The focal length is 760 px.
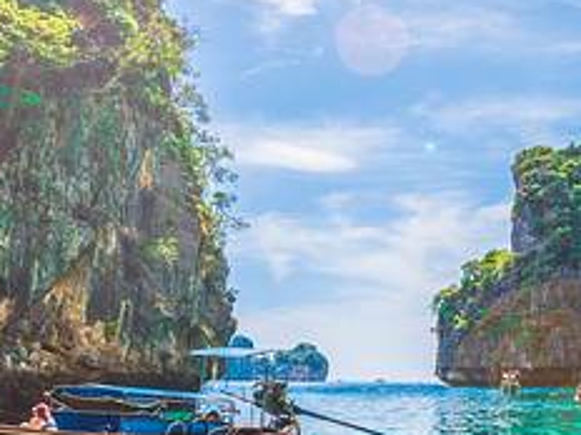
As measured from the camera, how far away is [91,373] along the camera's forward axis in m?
35.9

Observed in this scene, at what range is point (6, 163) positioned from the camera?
2994 centimetres

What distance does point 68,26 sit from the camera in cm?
2749

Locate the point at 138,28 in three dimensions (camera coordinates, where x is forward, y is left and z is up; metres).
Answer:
(33.12, 5.82, 7.79)

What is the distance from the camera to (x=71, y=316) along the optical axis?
34143 mm

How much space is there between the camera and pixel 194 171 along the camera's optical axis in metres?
46.6

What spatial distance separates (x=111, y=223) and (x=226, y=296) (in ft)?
67.0

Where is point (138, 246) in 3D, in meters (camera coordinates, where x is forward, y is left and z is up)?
(39.71, 6.99, -1.45)

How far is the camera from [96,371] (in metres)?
36.3

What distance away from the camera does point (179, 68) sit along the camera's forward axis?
35.9 metres

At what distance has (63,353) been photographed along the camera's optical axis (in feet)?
111

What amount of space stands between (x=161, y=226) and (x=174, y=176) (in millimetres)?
3076

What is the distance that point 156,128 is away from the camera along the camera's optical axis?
4035 centimetres

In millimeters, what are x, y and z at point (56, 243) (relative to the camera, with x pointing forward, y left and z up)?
(32189, 8750, -1053)
